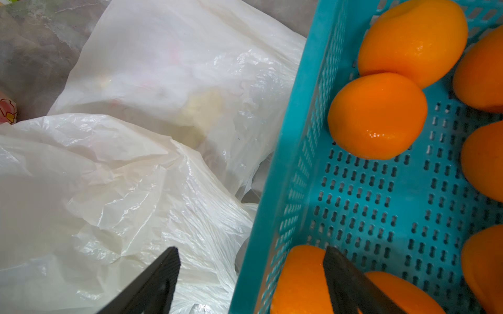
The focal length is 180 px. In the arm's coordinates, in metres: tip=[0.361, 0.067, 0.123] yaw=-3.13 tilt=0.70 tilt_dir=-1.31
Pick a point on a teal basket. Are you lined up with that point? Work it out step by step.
Teal basket: pixel (354, 204)
Where the gripper would land if lowered vertically: (253, 253)
Error right in the picture ≈ 0.087 m
Error up in the picture ≈ 0.024 m
Picture right, in the arm's axes = (cos(yaw), sin(yaw)) = (cos(-3.13), sin(-3.13)) = (-1.000, -0.012)
Picture up, in the arm's axes = (-sin(yaw), cos(yaw)) = (0.012, -1.000)
Move = error right × picture right + error up × picture up = 0.087 × (-1.000, -0.012) + 0.024 × (0.012, -1.000) = (-0.087, -0.025) m
New position = tip + move = (0.361, 0.067) + (-0.087, -0.025) = (0.274, 0.042) m
Distance to move = √((-0.087)² + (-0.025)²) = 0.091 m
Lined up (within 0.02 m)? 0.091 ≥ 0.02, so no
